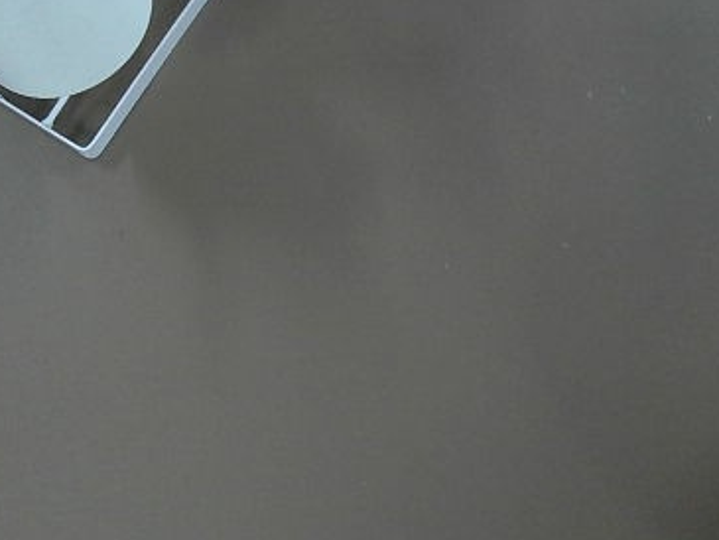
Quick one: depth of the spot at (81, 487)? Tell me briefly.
Roughly 40.9 centimetres from the viewpoint.
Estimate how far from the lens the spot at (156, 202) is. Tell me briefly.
It's roughly 43.1 centimetres from the lens.
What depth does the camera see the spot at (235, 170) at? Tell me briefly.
The spot at (235, 170) sits about 43.4 centimetres away.
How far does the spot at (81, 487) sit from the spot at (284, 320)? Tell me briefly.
Best guess: 11.8 centimetres.
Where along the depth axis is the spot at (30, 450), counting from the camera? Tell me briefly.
About 41.1 centimetres from the camera.
